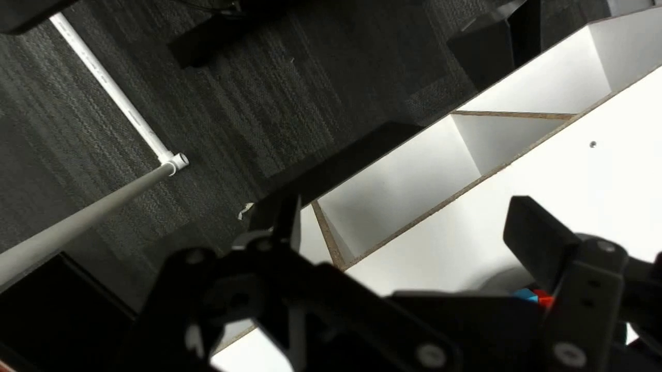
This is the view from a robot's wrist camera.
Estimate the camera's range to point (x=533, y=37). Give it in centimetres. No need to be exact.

97

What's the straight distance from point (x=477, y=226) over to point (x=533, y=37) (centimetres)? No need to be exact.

78

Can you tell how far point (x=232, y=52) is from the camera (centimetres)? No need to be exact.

110

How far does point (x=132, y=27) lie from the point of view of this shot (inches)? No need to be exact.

41

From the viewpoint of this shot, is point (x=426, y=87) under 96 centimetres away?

Nope.

